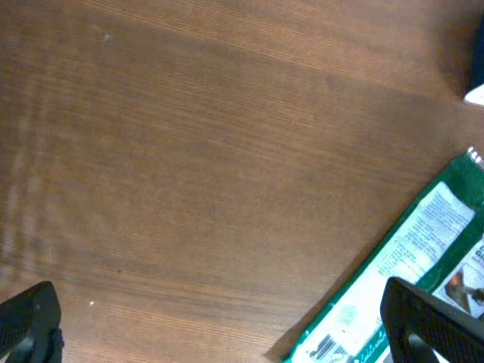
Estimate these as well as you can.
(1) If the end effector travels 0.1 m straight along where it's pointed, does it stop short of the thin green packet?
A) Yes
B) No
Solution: A) Yes
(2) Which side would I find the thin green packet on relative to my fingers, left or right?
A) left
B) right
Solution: B) right
